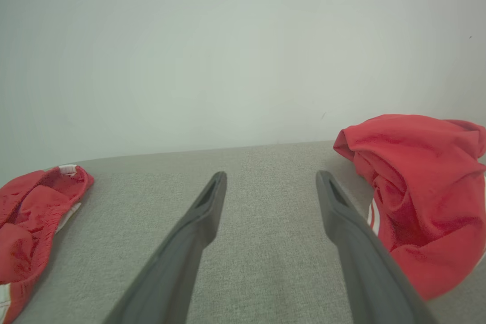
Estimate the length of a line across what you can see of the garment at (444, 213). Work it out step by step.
Actual span ≈ 16.7 cm
Opposite edges: (400, 115), (471, 271)
Apparent span = √((471 − 400)² + (271 − 115)²) = 171 px
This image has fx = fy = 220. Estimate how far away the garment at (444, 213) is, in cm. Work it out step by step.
Distance from the camera = focal length × actual span / apparent span = 220 × 16.7 / 171 = 21.5 cm
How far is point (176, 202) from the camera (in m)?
0.259
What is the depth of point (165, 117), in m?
0.504
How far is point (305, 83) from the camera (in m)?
0.523
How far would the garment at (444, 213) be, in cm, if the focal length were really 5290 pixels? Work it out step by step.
Distance from the camera = focal length × actual span / apparent span = 5290 × 16.7 / 171 = 516.6 cm
